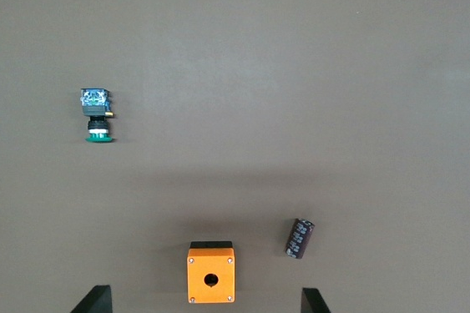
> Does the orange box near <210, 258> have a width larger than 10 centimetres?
Nope.
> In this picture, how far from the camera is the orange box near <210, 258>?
49.0 centimetres.
